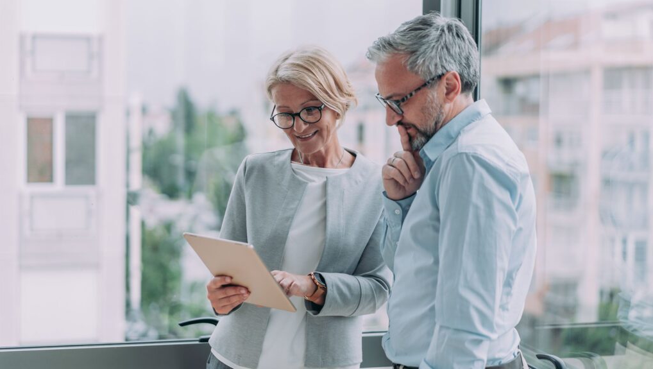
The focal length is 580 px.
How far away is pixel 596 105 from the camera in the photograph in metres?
1.44

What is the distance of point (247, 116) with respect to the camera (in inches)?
80.0

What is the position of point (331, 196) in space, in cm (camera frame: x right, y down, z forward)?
(1, 3, 154)

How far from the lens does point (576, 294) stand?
5.05 feet

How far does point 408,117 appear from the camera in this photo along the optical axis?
1.24 metres

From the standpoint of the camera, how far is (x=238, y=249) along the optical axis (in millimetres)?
1248

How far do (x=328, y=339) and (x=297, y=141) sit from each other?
0.53 metres

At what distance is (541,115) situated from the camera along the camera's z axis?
5.52 feet

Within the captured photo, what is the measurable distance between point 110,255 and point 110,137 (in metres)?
0.40

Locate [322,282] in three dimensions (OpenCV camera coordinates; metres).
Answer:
(-0.01, 0.25, 1.45)

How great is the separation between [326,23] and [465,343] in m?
1.41

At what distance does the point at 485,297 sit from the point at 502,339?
19 cm

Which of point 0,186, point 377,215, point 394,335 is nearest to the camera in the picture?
point 394,335

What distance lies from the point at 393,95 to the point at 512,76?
79 cm

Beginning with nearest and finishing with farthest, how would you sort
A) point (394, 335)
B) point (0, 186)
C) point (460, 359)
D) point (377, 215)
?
point (460, 359), point (394, 335), point (377, 215), point (0, 186)

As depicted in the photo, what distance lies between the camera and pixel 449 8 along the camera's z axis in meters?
2.01

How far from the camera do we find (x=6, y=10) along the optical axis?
185cm

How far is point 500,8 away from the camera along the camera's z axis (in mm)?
1908

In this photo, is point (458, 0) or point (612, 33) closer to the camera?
point (612, 33)

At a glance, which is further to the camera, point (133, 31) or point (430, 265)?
point (133, 31)

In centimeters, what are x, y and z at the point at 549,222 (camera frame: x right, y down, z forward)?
(64, 11, 165)

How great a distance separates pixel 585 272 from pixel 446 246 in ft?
2.06

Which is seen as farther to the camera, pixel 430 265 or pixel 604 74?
pixel 604 74
